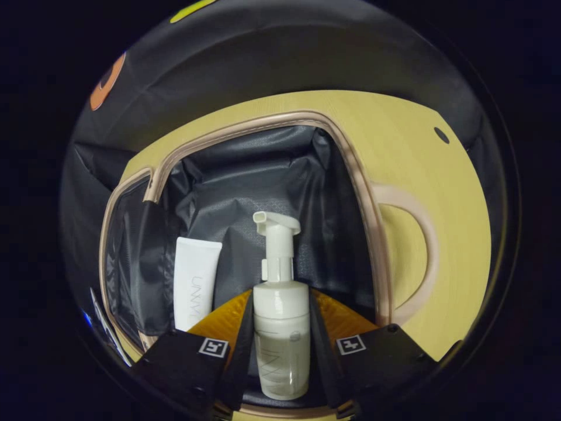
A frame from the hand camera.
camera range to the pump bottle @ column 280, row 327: 9.8 cm
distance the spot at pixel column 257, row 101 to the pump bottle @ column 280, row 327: 47.9 cm
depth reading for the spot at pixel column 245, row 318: 9.8 cm
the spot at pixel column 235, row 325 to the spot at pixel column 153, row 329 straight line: 16.9 cm
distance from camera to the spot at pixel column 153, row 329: 15.1 cm
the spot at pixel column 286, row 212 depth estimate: 22.3 cm
